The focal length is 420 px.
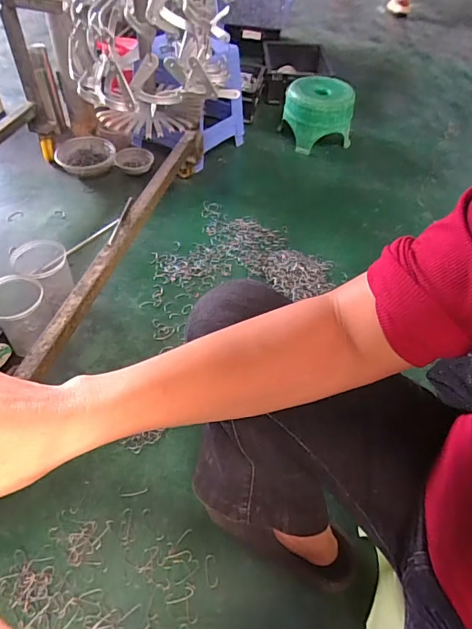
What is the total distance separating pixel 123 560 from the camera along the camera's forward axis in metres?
0.628

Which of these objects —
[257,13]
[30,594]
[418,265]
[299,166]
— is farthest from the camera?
[257,13]

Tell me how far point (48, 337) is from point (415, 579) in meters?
0.584

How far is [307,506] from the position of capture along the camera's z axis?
0.528 metres

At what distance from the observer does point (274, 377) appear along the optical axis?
12.03 inches

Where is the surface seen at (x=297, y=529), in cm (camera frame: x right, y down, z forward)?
(8.1, 28.4, 55.9)

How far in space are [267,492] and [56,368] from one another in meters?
0.521

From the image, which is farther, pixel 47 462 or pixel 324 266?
pixel 324 266

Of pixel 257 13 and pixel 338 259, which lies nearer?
pixel 338 259

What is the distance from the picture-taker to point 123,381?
26.9cm

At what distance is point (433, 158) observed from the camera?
1460 mm

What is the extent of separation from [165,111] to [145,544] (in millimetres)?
760

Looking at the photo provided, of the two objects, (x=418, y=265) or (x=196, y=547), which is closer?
(x=418, y=265)

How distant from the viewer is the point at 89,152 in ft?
4.114

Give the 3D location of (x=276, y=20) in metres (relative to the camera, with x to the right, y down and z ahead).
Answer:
(0.184, -1.346, 1.943)

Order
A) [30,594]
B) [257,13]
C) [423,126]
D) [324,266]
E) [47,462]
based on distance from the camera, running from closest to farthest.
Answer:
1. [47,462]
2. [30,594]
3. [324,266]
4. [423,126]
5. [257,13]

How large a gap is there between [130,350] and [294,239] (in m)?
0.515

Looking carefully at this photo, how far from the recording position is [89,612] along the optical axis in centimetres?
58.3

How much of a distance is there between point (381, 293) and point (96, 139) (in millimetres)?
1238

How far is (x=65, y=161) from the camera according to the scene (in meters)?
1.242

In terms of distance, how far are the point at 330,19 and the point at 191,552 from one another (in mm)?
2656

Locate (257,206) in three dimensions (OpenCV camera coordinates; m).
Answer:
(0.062, -0.306, 1.206)

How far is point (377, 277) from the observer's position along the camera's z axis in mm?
297
